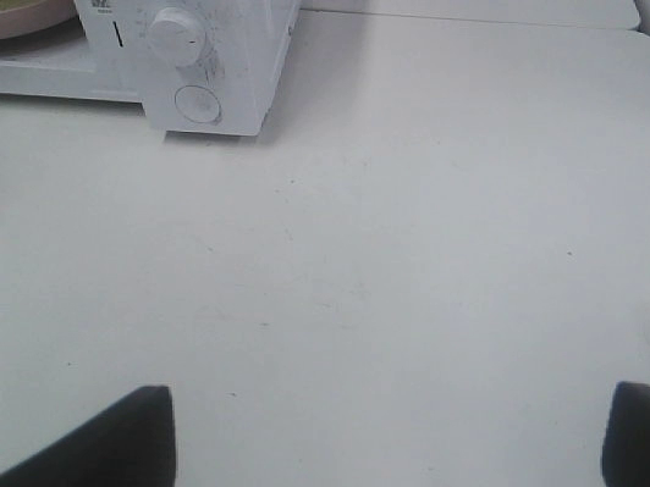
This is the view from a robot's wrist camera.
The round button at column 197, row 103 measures 36 millimeters across.
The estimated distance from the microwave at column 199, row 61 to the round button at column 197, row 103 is 41 millimeters.
